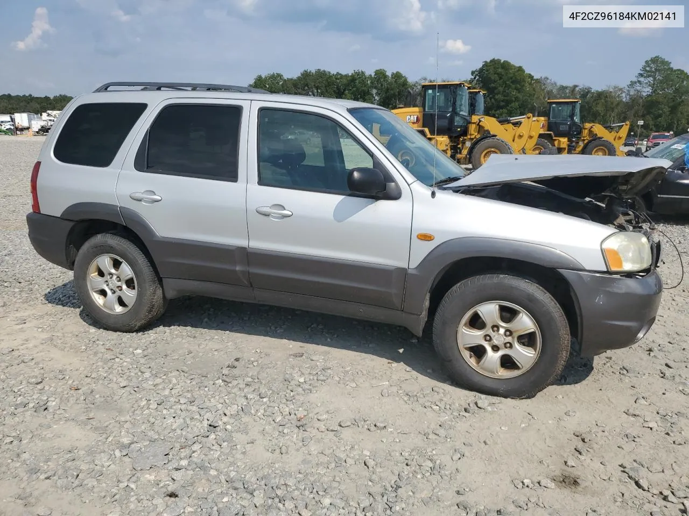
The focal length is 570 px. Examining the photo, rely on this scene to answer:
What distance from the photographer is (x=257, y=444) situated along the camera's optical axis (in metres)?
3.30

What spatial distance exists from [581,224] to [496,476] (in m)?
1.60

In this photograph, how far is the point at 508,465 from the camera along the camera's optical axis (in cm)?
313

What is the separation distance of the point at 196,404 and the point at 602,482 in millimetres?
2443

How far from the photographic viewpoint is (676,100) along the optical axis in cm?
5734

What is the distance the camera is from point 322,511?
2.76 meters

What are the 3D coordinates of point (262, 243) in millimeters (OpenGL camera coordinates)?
(-601, 105, -4199)

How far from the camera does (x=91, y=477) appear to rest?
2996mm

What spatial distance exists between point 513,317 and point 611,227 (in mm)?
838

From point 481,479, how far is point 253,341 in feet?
7.51

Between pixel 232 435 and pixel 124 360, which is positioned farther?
pixel 124 360

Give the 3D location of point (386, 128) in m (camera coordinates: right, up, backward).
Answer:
(0.33, 1.00, -4.41)

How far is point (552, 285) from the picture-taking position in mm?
3758

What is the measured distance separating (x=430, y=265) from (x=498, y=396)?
99 centimetres

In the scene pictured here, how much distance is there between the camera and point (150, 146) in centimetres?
452

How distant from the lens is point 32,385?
3.98 metres

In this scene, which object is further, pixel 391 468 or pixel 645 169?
pixel 645 169

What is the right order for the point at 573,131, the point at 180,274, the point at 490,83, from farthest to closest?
1. the point at 490,83
2. the point at 573,131
3. the point at 180,274

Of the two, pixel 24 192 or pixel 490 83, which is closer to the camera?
pixel 24 192

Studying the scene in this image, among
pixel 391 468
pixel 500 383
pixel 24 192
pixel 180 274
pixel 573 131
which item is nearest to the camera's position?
pixel 391 468

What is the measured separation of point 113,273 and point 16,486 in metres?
2.12

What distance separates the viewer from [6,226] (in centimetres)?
955

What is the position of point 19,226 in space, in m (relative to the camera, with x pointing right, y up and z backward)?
(-5.48, 0.54, -9.61)
